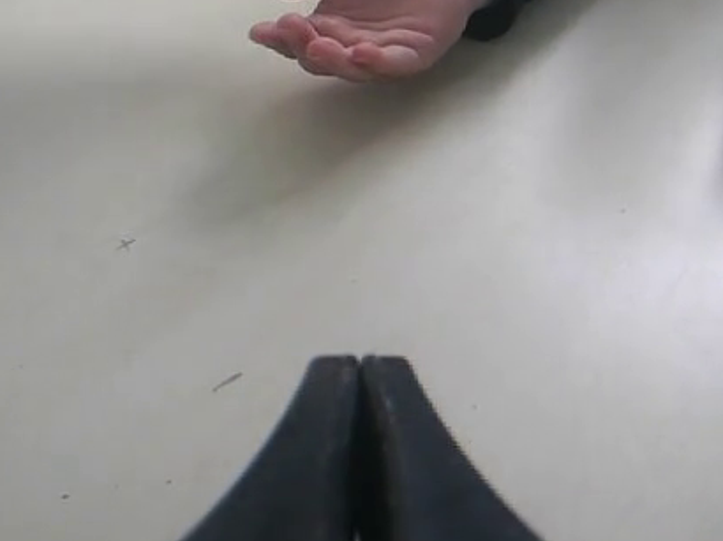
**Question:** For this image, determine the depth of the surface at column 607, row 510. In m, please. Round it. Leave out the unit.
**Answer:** 0.31

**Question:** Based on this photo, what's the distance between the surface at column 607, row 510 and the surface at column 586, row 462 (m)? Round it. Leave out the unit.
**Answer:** 0.02

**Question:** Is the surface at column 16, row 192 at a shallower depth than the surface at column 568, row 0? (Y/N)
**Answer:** Y.

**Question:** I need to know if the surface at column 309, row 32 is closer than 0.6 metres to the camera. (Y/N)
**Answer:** Y.

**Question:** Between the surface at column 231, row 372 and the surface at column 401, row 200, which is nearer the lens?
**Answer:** surface at column 231, row 372

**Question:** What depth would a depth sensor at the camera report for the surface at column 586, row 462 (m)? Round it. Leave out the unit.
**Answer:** 0.32

